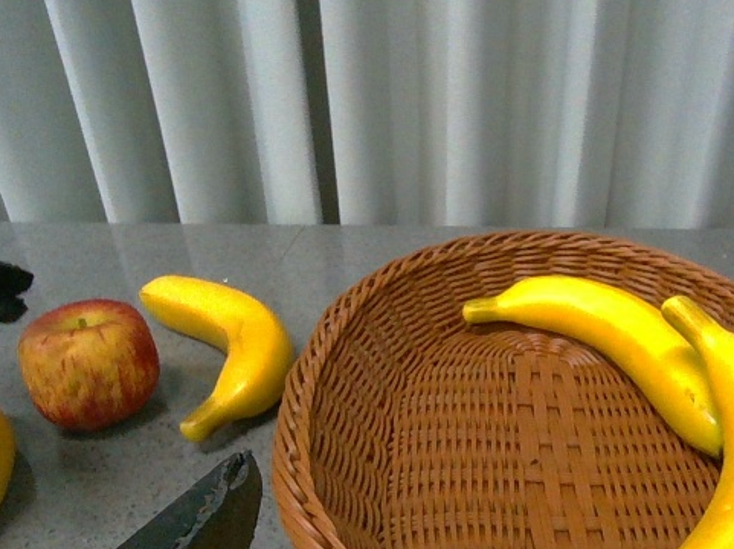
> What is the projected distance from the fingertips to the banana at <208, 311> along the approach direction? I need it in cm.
28cm
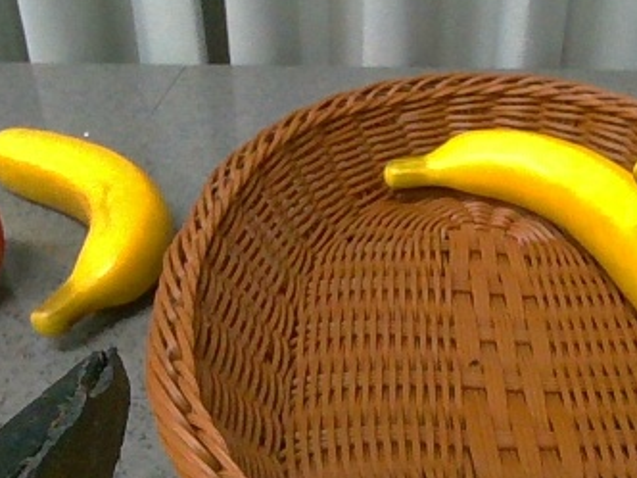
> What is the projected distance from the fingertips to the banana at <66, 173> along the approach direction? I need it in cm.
28cm
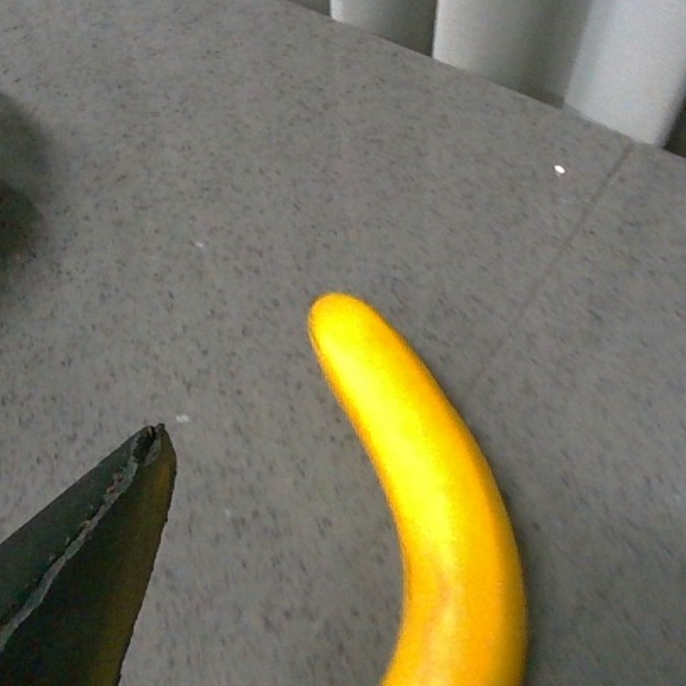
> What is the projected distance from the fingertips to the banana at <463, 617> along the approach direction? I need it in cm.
5cm
